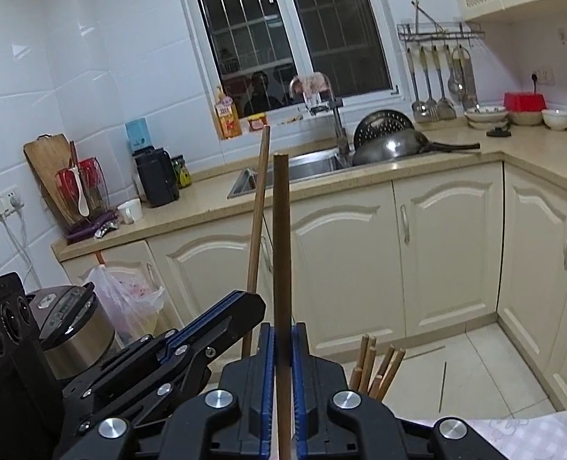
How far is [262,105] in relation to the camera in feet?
5.282

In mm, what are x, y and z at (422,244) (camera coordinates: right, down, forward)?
(487, 46, 1134)

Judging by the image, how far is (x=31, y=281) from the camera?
3.275 feet

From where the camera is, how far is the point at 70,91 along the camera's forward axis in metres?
1.281

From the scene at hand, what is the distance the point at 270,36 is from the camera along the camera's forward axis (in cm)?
148.0

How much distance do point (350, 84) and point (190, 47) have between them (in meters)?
0.790

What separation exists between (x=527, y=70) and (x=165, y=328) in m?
2.122

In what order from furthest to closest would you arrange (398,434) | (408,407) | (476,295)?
(476,295), (408,407), (398,434)

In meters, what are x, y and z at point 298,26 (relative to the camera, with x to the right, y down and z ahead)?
(0.071, -0.985, 1.443)

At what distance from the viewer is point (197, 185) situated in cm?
154.4

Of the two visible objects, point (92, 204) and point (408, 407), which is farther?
point (92, 204)

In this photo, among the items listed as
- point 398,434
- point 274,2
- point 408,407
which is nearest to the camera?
point 398,434

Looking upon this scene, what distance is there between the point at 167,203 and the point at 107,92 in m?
0.667

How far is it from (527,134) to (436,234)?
2.099 ft

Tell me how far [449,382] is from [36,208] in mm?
1755

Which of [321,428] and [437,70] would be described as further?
[437,70]

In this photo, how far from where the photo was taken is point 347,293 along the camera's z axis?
1.213 metres

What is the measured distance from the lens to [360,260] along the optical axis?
1159mm

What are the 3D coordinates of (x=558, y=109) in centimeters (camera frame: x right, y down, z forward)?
(129.6, -59.4, 115.3)

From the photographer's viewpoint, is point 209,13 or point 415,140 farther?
point 209,13

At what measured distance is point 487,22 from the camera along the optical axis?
1.267 meters

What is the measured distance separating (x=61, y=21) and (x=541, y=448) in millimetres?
2035

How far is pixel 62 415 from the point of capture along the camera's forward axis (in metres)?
0.124
